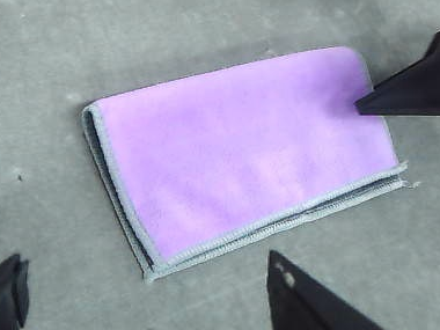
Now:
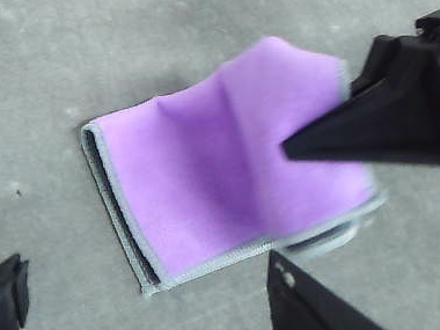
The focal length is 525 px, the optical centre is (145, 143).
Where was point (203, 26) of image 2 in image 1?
[205, 10]
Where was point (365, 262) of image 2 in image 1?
[368, 248]
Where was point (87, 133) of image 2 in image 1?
[87, 116]
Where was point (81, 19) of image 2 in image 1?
[82, 3]
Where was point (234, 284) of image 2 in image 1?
[236, 269]
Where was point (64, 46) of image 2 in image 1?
[65, 31]
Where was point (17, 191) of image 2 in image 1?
[19, 177]
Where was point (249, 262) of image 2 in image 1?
[251, 247]
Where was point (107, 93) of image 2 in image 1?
[108, 78]
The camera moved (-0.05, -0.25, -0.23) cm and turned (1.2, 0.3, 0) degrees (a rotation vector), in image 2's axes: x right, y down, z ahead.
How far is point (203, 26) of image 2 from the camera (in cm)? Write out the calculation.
In image 1: (205, 10)
Lens distortion: small
Corrected for the turn = (205, 10) rotated by (-1.2, -0.3, 0) degrees = (202, 22)
Disparity in y = 22 - 26 = -4 px, too small to triangulate
Estimated depth ≈ 43.9 cm
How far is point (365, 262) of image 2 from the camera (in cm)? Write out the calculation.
In image 1: (368, 248)
Lens distortion: small
Corrected for the turn = (368, 248) rotated by (-1.2, -0.3, 0) degrees = (366, 259)
Disparity in y = 259 - 262 = -3 px, too small to triangulate
Estimated depth ≈ 38.5 cm
